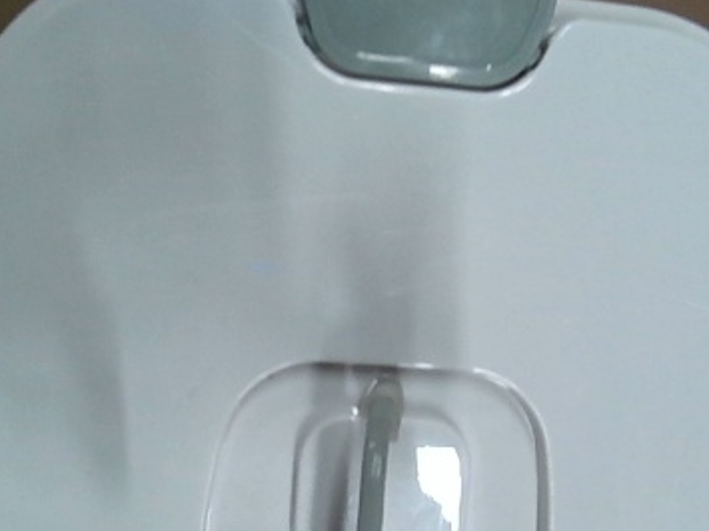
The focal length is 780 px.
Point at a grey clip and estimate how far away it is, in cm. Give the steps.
Pixel: (384, 16)
Edge pixels: (302, 7), (544, 35)
Size in pixels = sqrt((544 - 302)^2 + (35 - 7)^2) = 244 px
Actual size: about 6.0 cm
Distance = focal length * actual size / size in pixels = 780 * 6.0 / 244 = 19.2 cm
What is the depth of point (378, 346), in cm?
20.8
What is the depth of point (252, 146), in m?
0.195
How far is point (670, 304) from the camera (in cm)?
21.4
